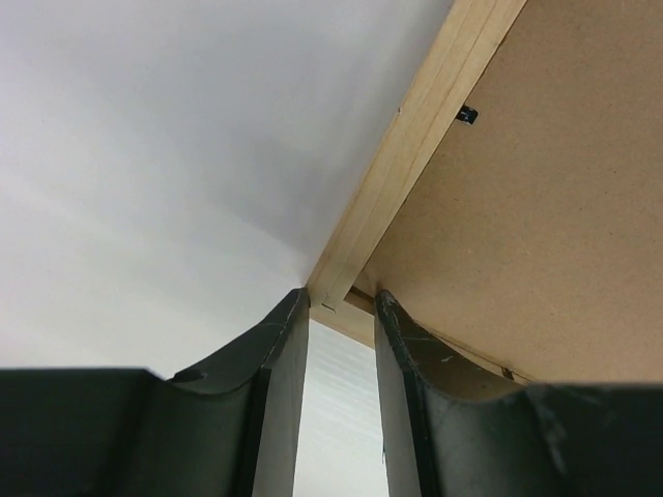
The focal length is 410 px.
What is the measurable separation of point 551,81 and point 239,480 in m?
0.120

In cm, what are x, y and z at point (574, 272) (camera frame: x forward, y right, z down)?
(13.6, 8.0, 0.8)

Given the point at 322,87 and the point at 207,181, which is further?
the point at 207,181

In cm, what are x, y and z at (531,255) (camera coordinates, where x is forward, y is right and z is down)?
(13.4, 6.5, 0.2)

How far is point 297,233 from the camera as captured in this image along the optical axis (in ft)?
0.484

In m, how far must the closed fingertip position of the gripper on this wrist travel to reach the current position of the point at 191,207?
0.065

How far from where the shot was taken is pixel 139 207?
6.04 inches

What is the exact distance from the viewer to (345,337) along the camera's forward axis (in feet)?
0.558

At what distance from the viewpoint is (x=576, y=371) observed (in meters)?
0.155

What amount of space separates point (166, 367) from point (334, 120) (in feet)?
0.488

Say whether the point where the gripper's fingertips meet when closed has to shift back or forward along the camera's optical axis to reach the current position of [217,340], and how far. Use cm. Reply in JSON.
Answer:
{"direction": "forward", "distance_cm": 3.4}

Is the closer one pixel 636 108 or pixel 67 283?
pixel 636 108

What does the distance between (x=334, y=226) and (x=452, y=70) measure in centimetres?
6.2

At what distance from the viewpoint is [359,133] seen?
0.125m

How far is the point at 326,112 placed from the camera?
4.88 inches

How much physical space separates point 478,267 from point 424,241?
0.021 m

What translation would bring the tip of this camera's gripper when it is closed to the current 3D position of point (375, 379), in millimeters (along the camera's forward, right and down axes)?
(32, 16, 39)

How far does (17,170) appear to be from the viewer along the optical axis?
0.505ft

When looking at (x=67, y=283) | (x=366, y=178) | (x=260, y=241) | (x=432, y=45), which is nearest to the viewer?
(x=432, y=45)

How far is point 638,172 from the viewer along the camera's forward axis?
0.116 metres

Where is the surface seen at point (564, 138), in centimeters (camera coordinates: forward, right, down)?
(11.5, 6.5, -3.2)

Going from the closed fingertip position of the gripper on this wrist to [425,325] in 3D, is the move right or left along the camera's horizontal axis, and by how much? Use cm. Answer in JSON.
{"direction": "right", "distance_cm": 3.3}

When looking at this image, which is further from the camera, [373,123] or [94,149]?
[94,149]

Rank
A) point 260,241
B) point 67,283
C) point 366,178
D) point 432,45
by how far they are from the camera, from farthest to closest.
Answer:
point 67,283
point 260,241
point 366,178
point 432,45

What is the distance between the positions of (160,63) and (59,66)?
0.036 m

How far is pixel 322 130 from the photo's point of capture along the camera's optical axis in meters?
0.127

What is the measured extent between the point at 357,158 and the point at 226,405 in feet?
0.315
